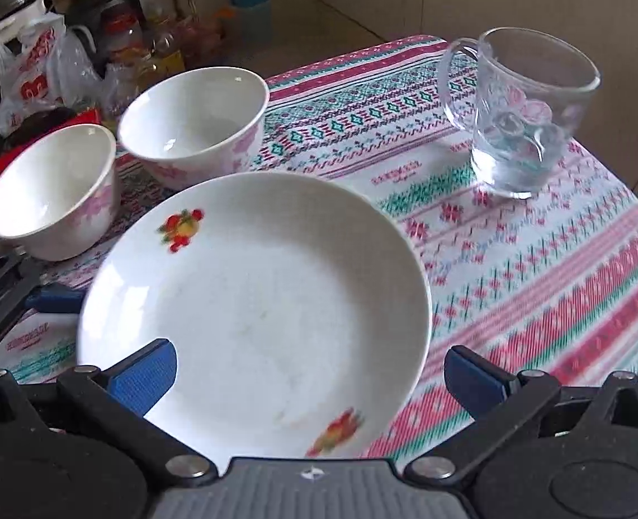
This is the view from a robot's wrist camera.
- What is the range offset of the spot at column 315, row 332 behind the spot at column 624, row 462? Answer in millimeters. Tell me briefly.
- 175 millimetres more distance.
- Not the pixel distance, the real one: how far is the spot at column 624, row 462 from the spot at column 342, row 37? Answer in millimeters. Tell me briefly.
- Around 1628 millimetres.
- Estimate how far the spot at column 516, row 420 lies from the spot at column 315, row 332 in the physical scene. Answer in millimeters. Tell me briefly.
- About 157 millimetres apart.
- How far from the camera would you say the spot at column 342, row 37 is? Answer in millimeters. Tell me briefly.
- 1420 millimetres.
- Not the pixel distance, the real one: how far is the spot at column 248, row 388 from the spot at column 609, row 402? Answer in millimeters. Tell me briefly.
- Around 172 millimetres.
